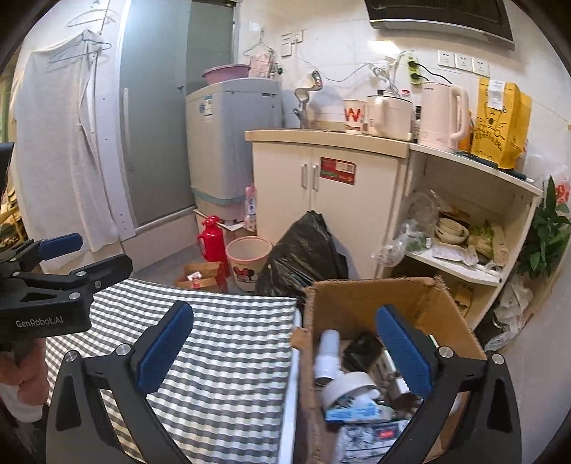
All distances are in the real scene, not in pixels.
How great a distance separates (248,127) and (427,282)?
1073 millimetres

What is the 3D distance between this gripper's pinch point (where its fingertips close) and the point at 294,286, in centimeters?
72.2

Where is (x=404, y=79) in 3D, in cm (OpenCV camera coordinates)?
(55.9, -74.9, 71.3)

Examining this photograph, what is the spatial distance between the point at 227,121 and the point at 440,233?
1076 mm

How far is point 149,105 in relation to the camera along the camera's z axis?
0.98m

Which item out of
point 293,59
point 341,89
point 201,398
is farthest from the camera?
point 293,59

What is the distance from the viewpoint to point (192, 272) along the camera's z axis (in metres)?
0.93

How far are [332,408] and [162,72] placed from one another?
66.23 inches

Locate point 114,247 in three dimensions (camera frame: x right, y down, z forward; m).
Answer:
(-1.075, 0.052, 1.087)

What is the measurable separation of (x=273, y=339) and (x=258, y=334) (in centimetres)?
2.9

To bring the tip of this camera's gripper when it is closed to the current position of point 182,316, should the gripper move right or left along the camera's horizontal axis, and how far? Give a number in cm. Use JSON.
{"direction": "left", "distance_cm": 5.1}

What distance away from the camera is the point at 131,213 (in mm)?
1158

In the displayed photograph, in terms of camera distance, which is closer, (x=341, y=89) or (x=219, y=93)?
(x=219, y=93)

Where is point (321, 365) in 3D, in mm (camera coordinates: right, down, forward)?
(56, 192, 296)

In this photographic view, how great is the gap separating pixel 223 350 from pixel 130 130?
1.33 metres

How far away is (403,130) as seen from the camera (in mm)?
595

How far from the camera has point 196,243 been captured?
159.8 centimetres

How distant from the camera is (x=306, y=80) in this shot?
929 millimetres

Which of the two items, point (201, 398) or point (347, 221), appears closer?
point (201, 398)

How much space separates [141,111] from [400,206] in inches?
56.90

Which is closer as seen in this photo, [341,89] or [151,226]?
[341,89]

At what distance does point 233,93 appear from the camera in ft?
2.94

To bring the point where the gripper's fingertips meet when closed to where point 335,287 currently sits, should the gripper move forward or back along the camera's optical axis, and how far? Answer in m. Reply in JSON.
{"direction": "forward", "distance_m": 0.183}

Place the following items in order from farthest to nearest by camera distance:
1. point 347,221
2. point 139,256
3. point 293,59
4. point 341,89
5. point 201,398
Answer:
point 139,256
point 293,59
point 341,89
point 347,221
point 201,398

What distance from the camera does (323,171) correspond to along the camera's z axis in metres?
0.79

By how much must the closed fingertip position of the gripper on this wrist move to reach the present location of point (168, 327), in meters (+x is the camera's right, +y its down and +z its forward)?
(-0.052, 0.002, -0.048)

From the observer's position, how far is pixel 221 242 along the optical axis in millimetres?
1173
